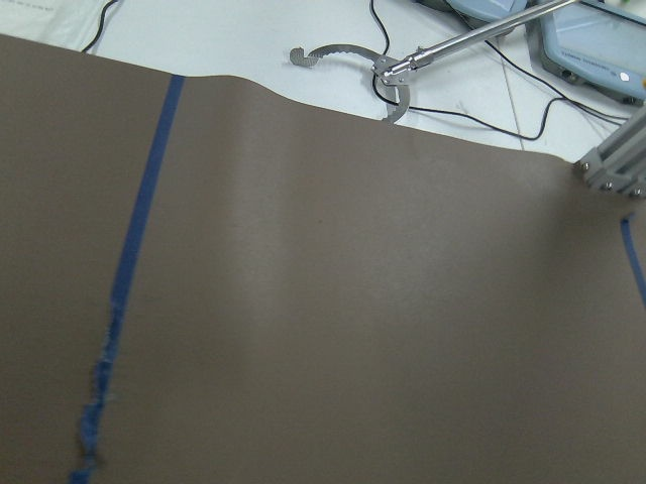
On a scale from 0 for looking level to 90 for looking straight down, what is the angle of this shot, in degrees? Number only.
58
